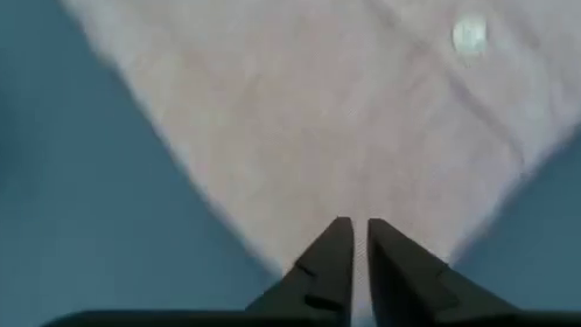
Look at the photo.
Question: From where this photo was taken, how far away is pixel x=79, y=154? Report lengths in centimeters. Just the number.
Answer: 24.7

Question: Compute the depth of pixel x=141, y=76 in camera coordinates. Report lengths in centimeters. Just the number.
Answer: 24.9

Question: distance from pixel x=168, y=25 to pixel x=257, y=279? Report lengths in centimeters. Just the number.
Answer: 17.2

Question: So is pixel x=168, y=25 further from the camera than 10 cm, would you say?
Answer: yes

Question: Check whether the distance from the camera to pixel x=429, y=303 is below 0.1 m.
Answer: yes

